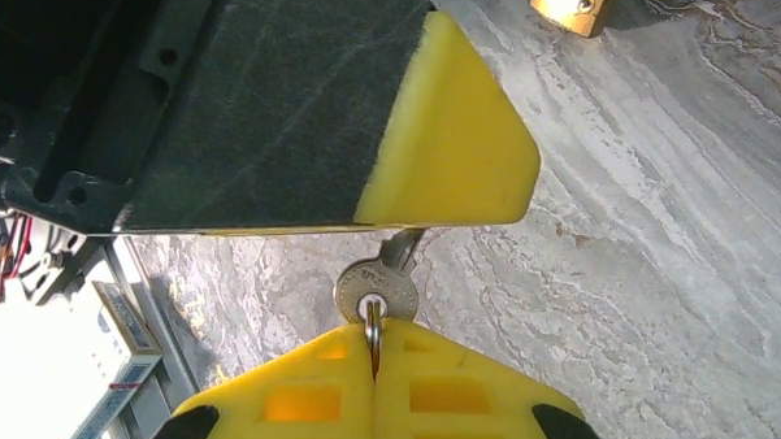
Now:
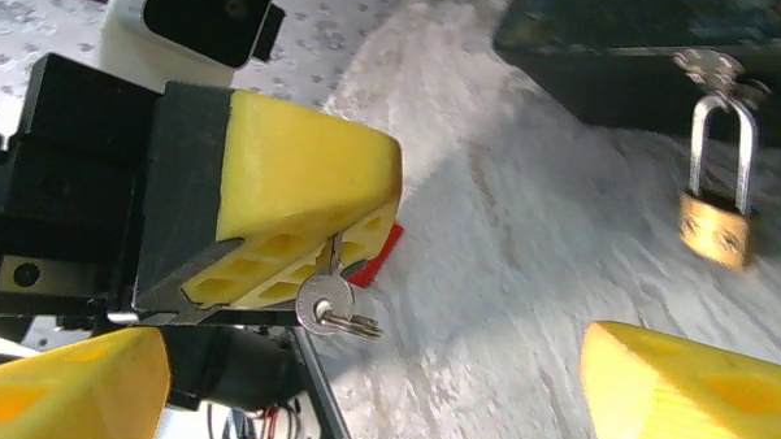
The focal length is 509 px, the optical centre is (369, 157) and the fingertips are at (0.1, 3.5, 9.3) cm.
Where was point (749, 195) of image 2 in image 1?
out of view
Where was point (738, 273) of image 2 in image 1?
[582, 44]
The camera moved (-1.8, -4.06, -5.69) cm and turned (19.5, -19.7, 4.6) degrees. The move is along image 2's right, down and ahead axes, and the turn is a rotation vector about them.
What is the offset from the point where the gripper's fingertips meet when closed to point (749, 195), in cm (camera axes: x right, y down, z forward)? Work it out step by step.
Match in image 1: out of view, so can't triangulate
Estimated depth: about 20.0 cm
Right of the camera: about 15.1 cm
Down from the camera: about 1.5 cm
Offset = (right, down, depth) - fingertips = (15.1, 1.5, 20.0) - (0.1, 3.5, 9.3) = (15.0, -2.0, 10.7) cm
Would the fingertips close on that exact spot? no
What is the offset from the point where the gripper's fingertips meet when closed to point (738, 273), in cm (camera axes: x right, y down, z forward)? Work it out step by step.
Match in image 1: (582, 44)
Lens distortion: small
Corrected for the turn = (582, 44) rotated by (-19.5, 19.7, -4.6) degrees = (819, 187)
Shift in y = 187 - 273 = -86 px
Pixels from centre = 187 - 157 = 30 px
Depth = (focal length * move down - pixels from centre * move ahead) / shift = (509 * (-4.06) - 30 * (-5.69)) / (-86) = (-2066.54 - (-170.7)) / (-86) = -1895.84 / (-86) = 22.0 cm
Right of the camera: about 16.1 cm
Down from the camera: about 5.1 cm
Offset = (right, down, depth) - fingertips = (16.1, 5.1, 22.0) - (0.1, 3.5, 9.3) = (16.0, 1.6, 12.7) cm
Would the fingertips close on that exact spot? no
